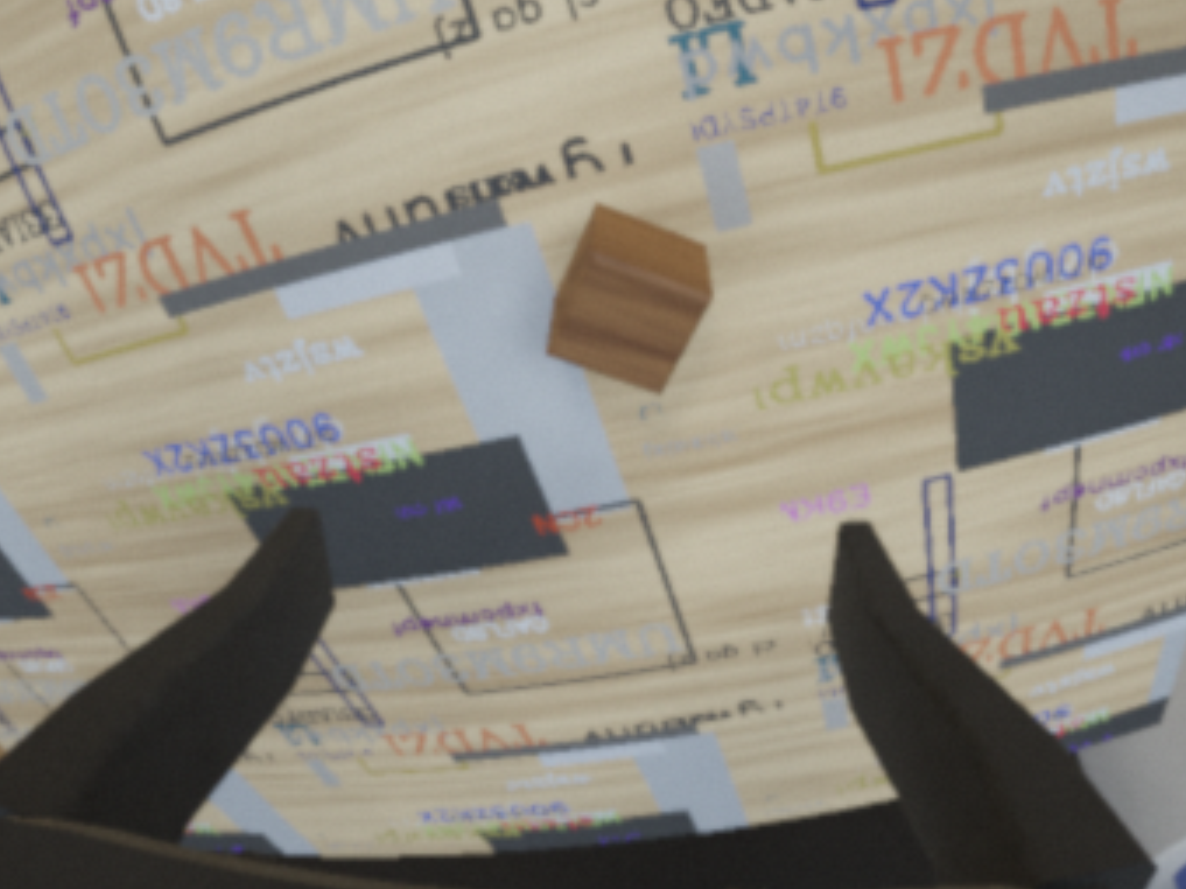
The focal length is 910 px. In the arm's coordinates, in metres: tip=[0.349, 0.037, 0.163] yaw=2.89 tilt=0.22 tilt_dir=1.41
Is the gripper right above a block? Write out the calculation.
Block: pixel (631, 299)
Where the gripper would land: (592, 311)
Offset right in the image ≈ 0.008 m
Offset up in the image ≈ 0.017 m
Image right, in the arm's axes = (cos(yaw), sin(yaw)) = (cos(2.89), sin(2.89)) = (-0.969, 0.249)
Image up, in the arm's axes = (-sin(yaw), cos(yaw)) = (-0.249, -0.969)
Move = offset right * image right + offset up * image up = 0.008 * (-0.969, 0.249) + 0.017 * (-0.249, -0.969) = (-0.012, -0.014) m
New position = tip + move = (0.349, 0.037) + (-0.012, -0.014) = (0.337, 0.023) m
Length of the move = sqrt((-0.012)^2 + (-0.014)^2) = 0.018 m
Lined up (within 0.02 m)? 0.018 < 0.02, so yes
